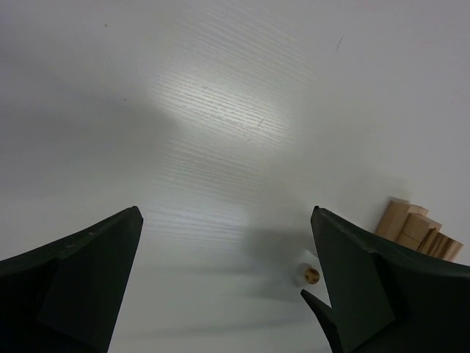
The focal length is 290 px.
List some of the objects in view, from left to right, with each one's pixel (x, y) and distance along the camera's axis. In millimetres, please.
- wooden block: [395, 216]; 405 mm
- wooden block: [416, 226]; 386 mm
- wooden block: [437, 245]; 369 mm

